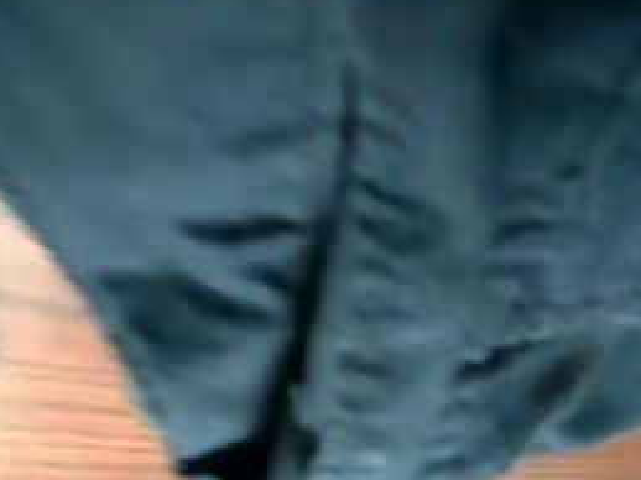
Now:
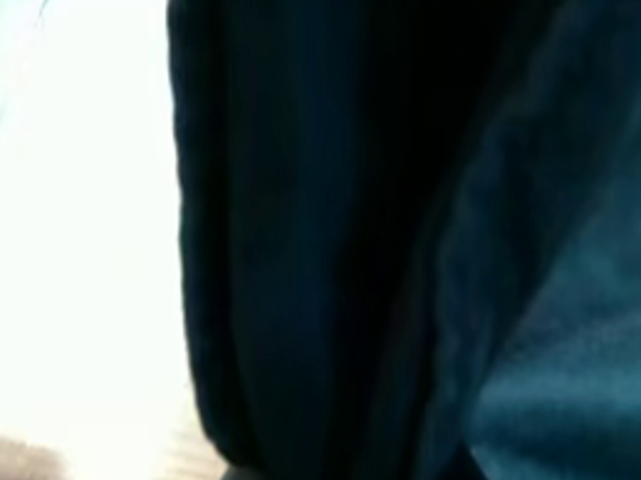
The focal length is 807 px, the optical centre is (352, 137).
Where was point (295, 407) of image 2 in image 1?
on the gripper
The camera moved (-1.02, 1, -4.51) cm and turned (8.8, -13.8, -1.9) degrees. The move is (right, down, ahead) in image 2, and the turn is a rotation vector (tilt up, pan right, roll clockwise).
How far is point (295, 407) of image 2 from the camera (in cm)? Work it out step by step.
In image 1: it moves with the camera, so can't triangulate
Depth by eye ≈ 8.4 cm
